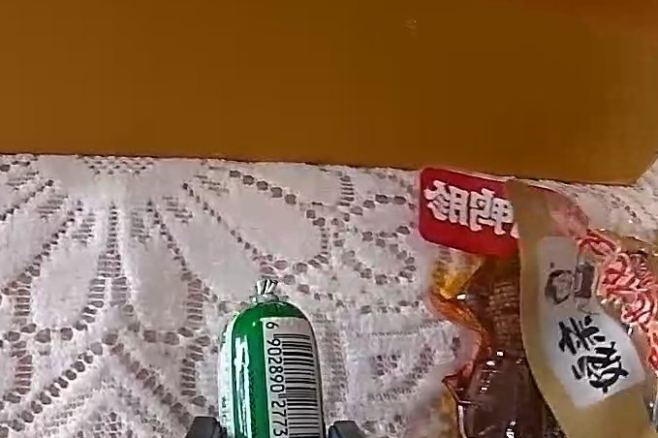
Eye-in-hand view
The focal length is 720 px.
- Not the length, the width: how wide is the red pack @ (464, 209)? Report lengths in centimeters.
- My estimate is 3.2 cm.
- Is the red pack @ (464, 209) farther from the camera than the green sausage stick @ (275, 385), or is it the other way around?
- the red pack
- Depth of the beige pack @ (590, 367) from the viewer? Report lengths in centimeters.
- About 19.2 cm from the camera.
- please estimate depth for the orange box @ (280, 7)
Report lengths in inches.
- Estimated at 7.4 in.
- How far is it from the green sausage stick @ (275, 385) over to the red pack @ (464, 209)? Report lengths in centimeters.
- Roughly 11.9 cm.
